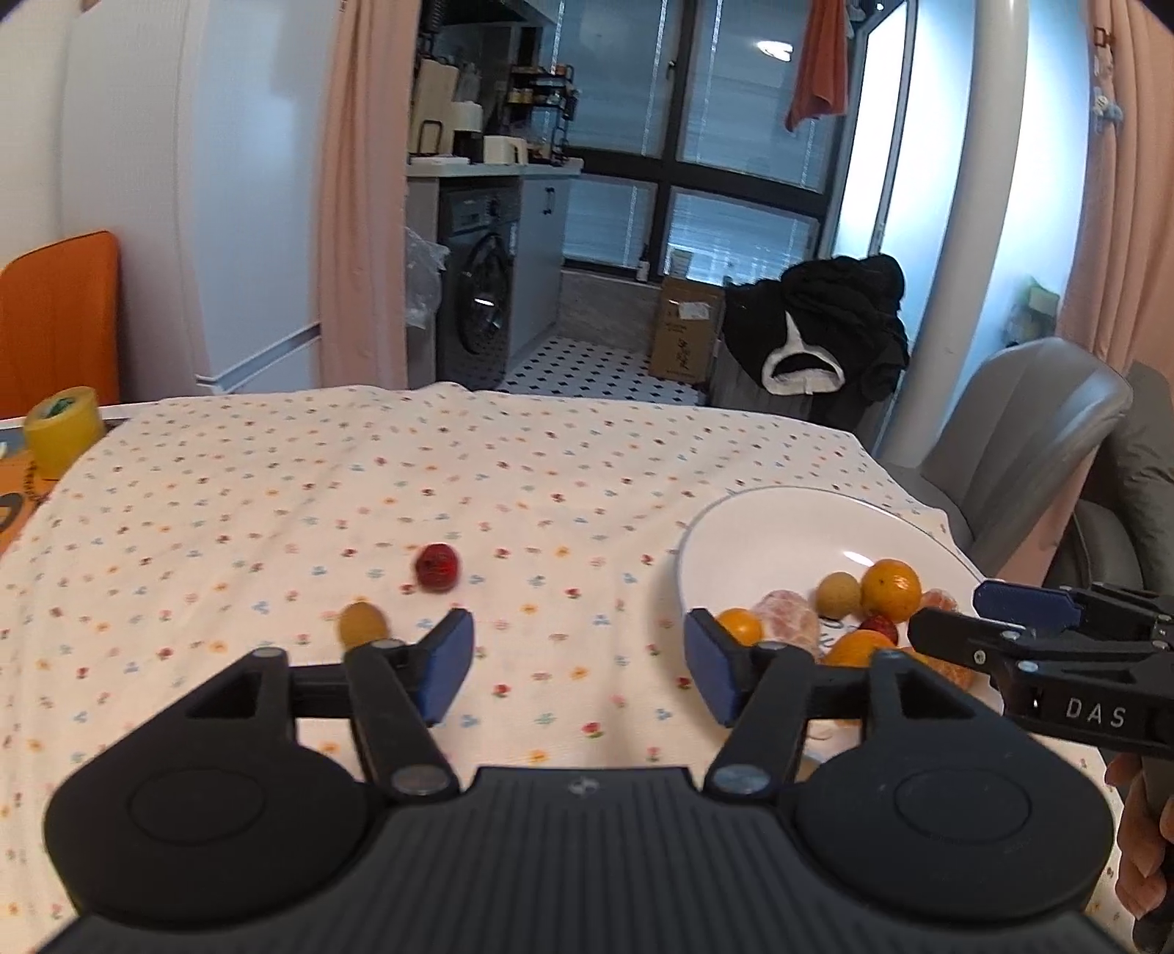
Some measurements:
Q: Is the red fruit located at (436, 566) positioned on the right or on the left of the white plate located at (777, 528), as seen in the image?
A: left
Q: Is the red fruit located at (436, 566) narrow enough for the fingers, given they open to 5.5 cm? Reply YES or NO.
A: YES
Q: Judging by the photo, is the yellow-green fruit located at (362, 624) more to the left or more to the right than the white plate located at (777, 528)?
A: left
